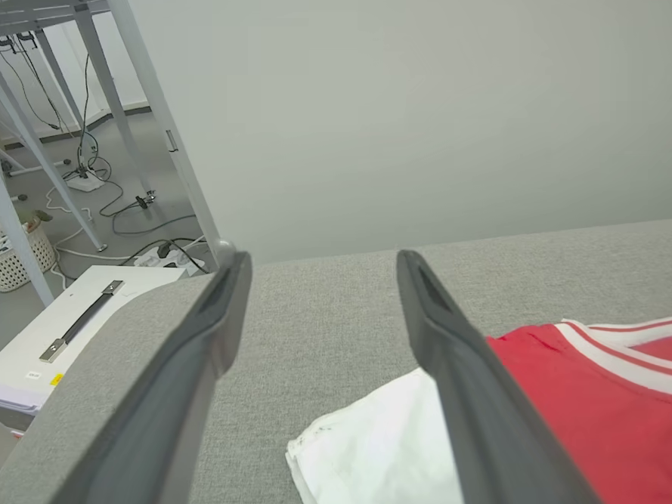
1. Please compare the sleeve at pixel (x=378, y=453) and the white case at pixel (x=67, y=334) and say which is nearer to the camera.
That would be the sleeve.
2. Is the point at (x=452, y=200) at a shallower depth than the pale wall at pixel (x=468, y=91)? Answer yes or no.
no
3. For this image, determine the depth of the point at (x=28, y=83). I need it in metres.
That's 1.856 m.
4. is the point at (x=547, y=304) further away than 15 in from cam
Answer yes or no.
no
